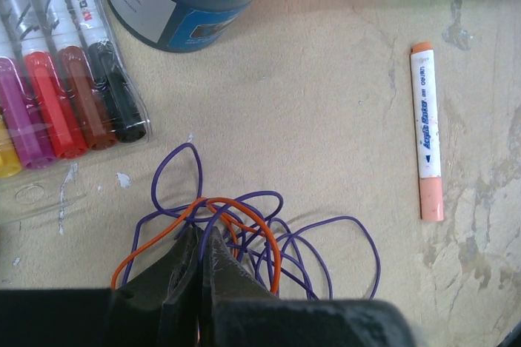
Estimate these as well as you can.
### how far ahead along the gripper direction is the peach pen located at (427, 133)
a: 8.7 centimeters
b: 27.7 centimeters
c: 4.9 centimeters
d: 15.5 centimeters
a

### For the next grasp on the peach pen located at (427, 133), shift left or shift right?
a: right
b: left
a

